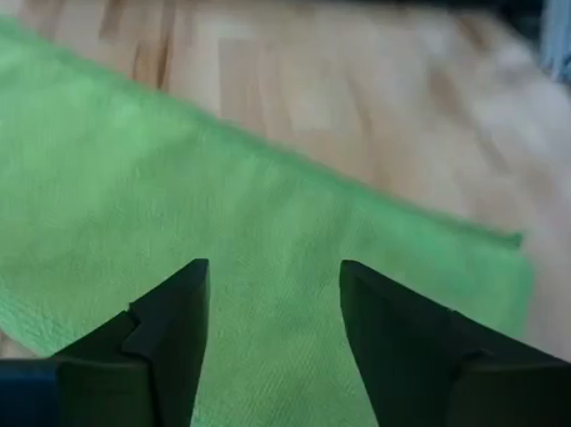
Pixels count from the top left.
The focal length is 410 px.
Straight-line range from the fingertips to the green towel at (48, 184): 14.3 cm.
